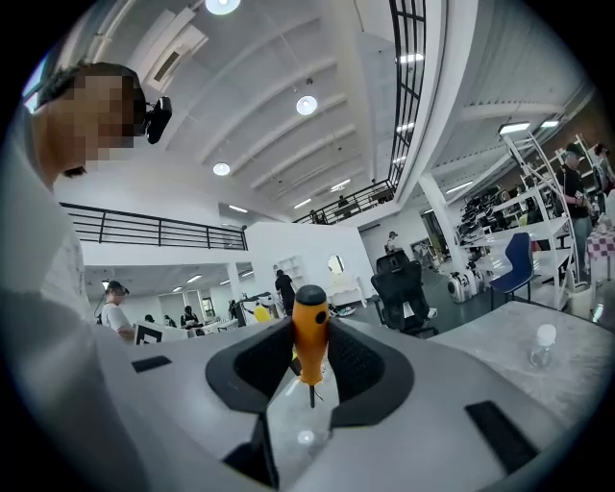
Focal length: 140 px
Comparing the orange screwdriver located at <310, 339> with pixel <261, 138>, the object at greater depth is pixel <261, 138>.
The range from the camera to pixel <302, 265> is 433 centimetres.
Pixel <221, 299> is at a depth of 648 centimetres.
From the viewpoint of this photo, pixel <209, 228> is 423 centimetres away.
